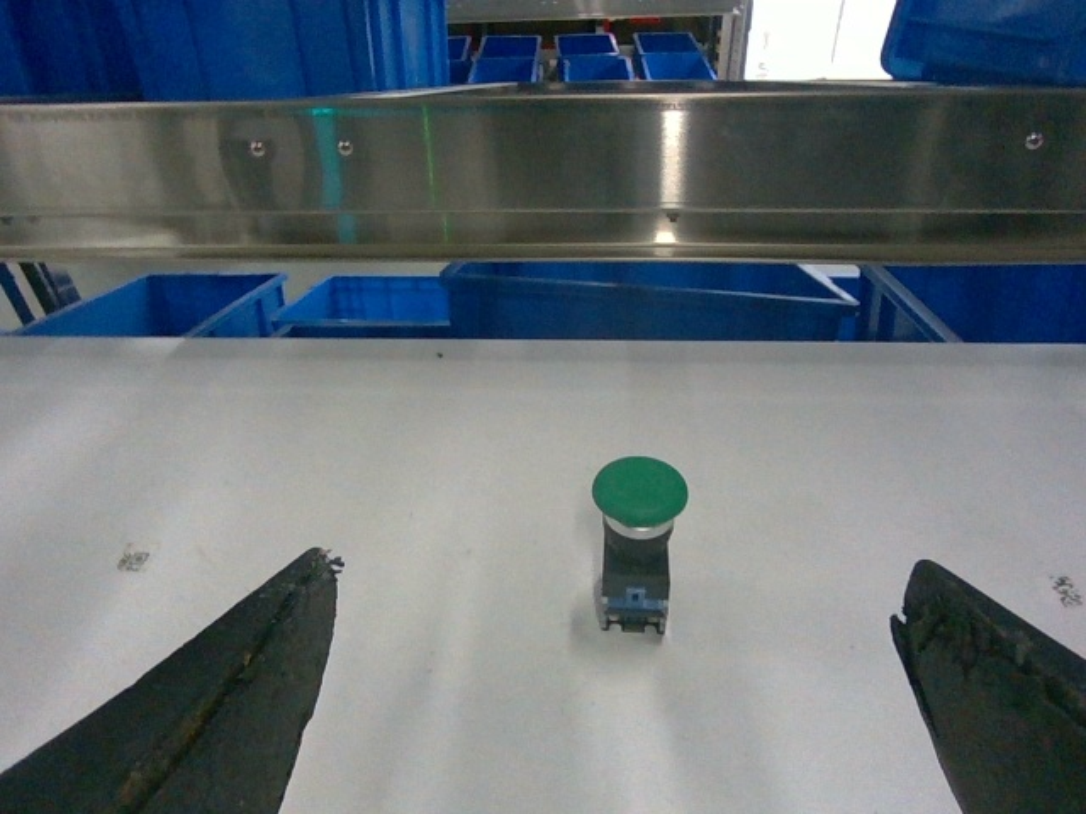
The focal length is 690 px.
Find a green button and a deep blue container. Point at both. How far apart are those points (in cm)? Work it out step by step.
Green button: pixel (638, 492), depth ≈ 27.7 cm
Deep blue container: pixel (940, 41), depth ≈ 53.3 cm
Offset in the image plane ≈ 42.4 cm
Depth offset = 53.3 - 27.7 = 25.6 cm
Total distance = sqrt(offset in the image plane^2 + depth offset^2) = sqrt(42.4^2 + 25.6^2) = 49.5 cm
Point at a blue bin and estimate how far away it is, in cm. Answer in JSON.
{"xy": [499, 301], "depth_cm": 78.5}
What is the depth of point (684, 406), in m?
0.444
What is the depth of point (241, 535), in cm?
36.4
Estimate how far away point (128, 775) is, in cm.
6.0
